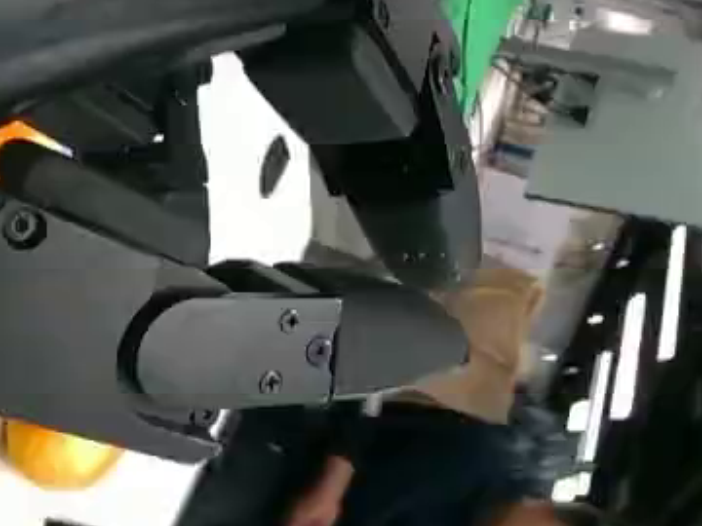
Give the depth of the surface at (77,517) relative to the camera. 50.6 centimeters.
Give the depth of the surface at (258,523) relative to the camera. 151.2 centimeters.
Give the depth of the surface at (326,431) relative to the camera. 154.8 centimeters.
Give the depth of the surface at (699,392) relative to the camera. 461.9 centimeters.
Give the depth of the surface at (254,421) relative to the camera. 154.1 centimeters.
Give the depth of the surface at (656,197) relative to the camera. 129.8 centimeters.
